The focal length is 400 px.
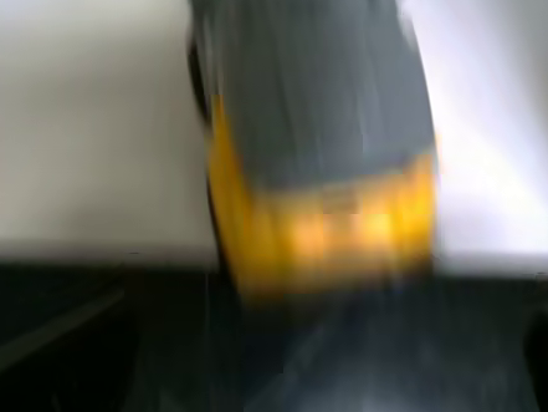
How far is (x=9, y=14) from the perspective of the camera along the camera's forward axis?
0.15 meters

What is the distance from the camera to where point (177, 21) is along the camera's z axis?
15.0 cm

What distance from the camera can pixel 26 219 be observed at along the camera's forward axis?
0.444 ft

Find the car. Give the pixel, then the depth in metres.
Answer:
(323,162), 0.085 metres

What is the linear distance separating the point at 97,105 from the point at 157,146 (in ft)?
0.09

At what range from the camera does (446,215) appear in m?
0.13

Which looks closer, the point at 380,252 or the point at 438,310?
the point at 380,252

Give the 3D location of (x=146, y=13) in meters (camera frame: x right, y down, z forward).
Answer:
(-0.046, -0.071, 0.151)

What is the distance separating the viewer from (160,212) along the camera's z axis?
0.14m

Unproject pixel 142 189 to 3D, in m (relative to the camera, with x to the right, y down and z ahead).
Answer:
(-0.043, -0.005, 0.137)

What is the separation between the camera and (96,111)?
143mm

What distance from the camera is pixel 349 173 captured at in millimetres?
85

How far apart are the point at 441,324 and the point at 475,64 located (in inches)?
3.86

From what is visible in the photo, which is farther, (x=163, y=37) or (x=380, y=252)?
(x=163, y=37)

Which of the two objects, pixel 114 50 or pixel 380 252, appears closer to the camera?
pixel 380 252

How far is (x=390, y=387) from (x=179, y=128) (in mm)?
114

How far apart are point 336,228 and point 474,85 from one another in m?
0.10

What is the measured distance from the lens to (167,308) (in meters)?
0.14
